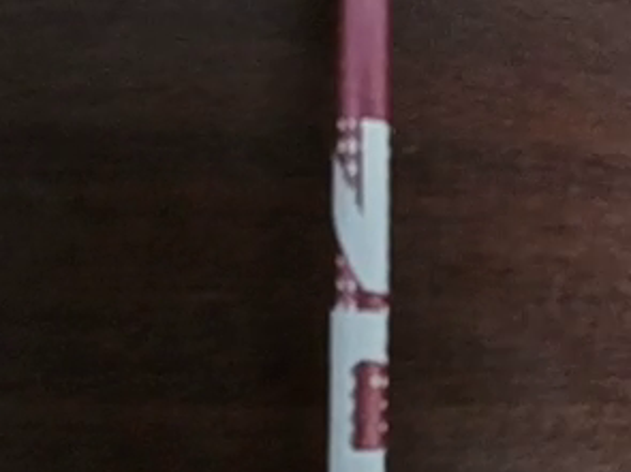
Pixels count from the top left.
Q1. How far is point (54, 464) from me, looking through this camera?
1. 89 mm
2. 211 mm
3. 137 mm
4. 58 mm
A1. 1. 89 mm

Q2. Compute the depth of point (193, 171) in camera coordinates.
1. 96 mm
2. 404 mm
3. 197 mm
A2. 1. 96 mm

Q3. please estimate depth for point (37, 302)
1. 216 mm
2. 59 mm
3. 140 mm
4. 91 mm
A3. 4. 91 mm

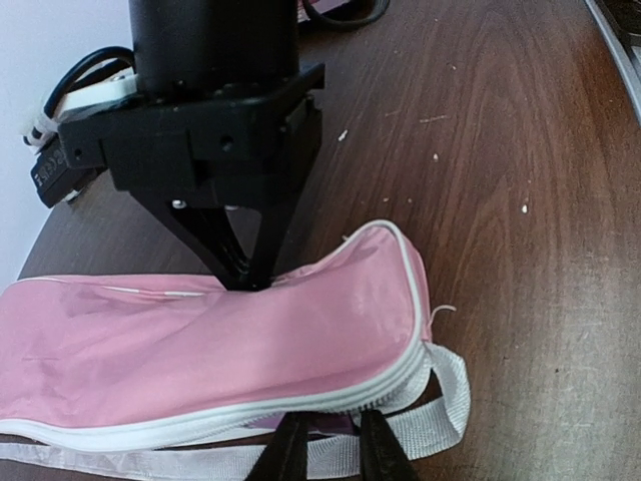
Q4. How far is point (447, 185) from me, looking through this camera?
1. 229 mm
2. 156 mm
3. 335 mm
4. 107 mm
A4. 2. 156 mm

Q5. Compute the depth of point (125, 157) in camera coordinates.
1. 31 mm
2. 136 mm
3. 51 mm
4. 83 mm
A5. 4. 83 mm

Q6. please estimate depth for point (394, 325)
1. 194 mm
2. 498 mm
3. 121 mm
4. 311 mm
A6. 3. 121 mm

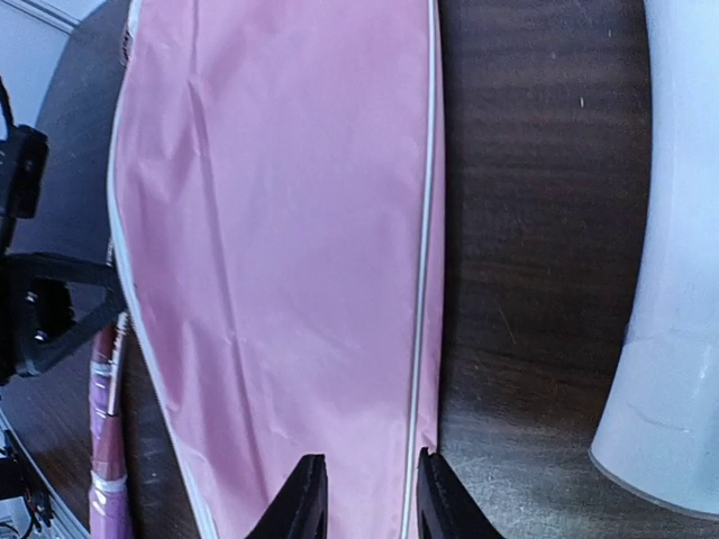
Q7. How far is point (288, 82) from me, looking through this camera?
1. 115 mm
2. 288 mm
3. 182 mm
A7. 3. 182 mm

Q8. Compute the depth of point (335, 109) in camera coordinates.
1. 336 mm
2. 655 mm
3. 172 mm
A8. 3. 172 mm

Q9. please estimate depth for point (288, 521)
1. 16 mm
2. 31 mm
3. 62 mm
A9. 3. 62 mm

